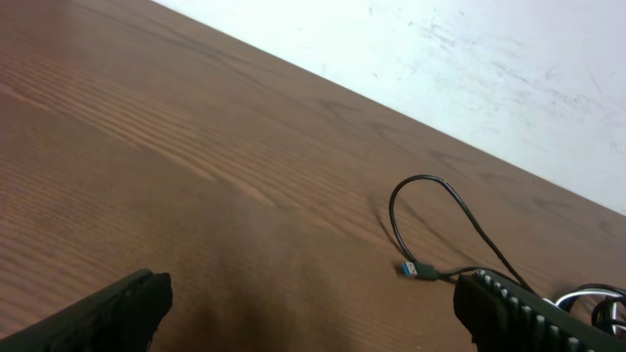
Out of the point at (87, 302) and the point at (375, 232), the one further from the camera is the point at (375, 232).
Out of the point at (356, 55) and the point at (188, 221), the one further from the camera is the point at (356, 55).
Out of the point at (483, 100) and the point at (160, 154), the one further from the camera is the point at (483, 100).
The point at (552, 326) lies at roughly 2.5 inches from the camera.
